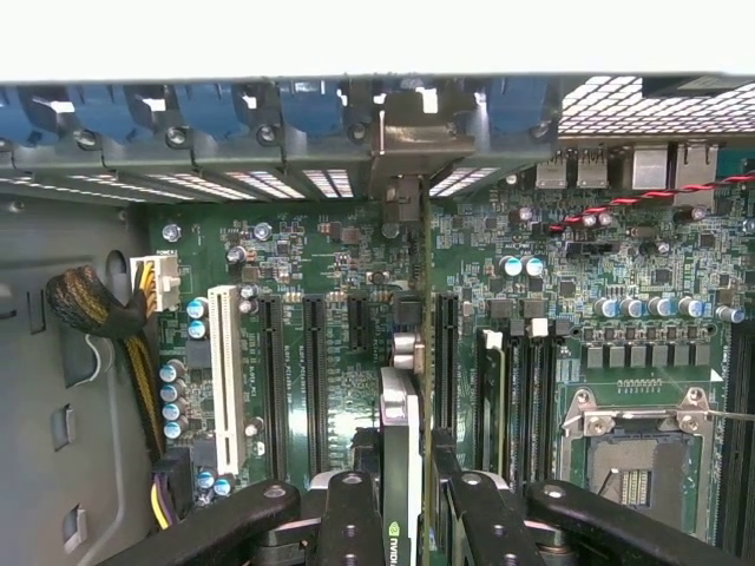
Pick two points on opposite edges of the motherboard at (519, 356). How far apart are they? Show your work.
Physical span ≈ 27.6 cm
Edges: (159, 345), (729, 363)
Span in the image = sqrt((729 - 159)^2 + (363 - 345)^2) = 570 px
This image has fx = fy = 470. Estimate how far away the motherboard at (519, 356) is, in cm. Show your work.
Distance from the camera = focal length * physical span / span in the image = 470 * 27.6 / 570 = 22.8 cm
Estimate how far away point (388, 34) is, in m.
0.06
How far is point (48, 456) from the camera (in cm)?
15.6
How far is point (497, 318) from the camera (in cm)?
22.0
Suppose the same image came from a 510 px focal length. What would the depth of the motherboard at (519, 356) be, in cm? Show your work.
Distance from the camera = focal length * physical span / span in the image = 510 * 27.6 / 570 = 24.7 cm
